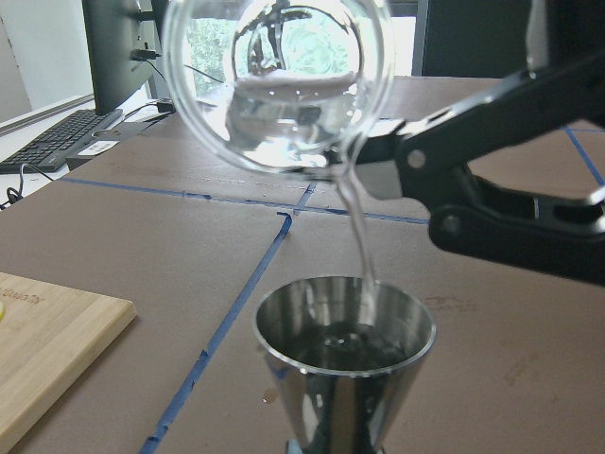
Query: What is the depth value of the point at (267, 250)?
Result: ~50.3 centimeters.
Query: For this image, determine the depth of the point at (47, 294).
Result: ~41.7 centimeters.
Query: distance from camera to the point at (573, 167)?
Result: ~66.7 centimeters.
